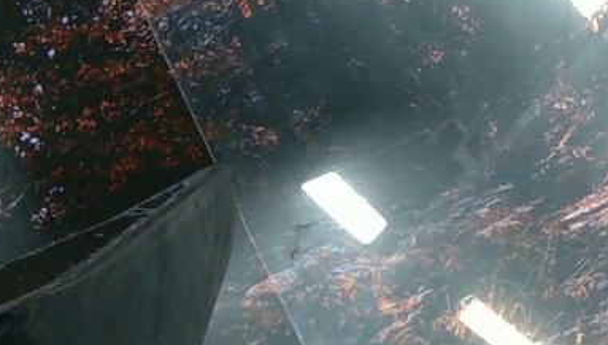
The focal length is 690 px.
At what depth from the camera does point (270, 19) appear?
144 millimetres

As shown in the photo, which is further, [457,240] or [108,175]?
[457,240]

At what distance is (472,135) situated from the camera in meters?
0.169

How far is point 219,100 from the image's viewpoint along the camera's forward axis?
0.488ft

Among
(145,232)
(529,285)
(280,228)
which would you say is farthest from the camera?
(529,285)

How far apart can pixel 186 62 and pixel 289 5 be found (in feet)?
0.078

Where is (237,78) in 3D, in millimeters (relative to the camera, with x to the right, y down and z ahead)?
(-13, -20, 147)

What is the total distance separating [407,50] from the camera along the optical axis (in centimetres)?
15.5

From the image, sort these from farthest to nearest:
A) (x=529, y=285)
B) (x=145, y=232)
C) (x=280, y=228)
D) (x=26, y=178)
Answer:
1. (x=529, y=285)
2. (x=280, y=228)
3. (x=26, y=178)
4. (x=145, y=232)

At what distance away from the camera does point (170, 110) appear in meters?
0.147

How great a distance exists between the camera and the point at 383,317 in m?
0.184

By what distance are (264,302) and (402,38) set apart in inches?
2.78

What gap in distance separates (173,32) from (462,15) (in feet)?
0.210

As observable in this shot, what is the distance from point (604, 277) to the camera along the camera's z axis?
20.1 cm

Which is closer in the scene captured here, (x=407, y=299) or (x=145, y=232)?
(x=145, y=232)

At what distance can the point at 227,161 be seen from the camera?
0.155 meters

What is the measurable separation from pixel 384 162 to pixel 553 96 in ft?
0.159

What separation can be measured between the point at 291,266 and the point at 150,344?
0.059 metres

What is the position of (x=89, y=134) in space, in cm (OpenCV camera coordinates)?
(-4.1, -0.8, 14.5)

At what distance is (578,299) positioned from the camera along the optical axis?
0.202m

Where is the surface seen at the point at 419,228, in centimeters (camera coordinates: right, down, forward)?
(3.0, 1.4, 17.6)

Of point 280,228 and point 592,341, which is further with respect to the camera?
point 592,341

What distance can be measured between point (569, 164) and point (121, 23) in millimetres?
118
